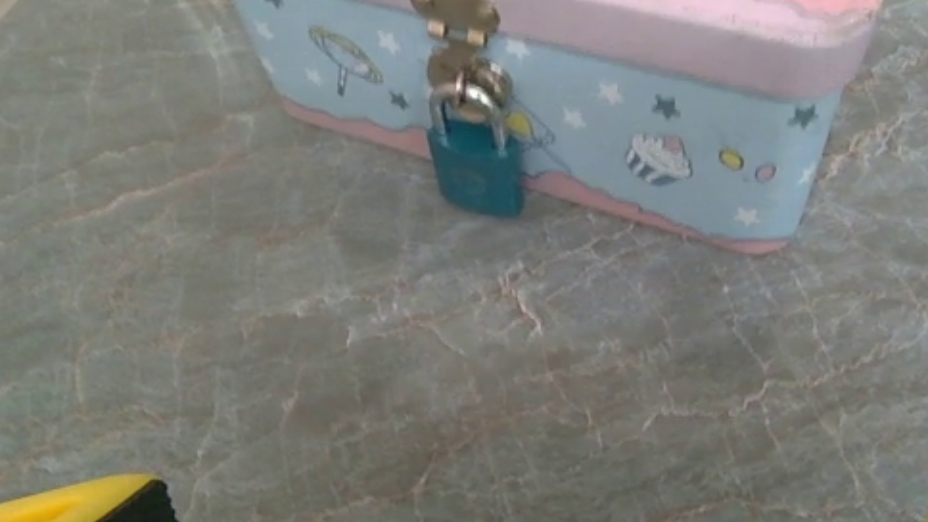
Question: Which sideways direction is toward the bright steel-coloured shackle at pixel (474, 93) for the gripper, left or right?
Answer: left

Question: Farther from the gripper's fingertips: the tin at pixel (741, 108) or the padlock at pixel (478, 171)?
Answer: padlock

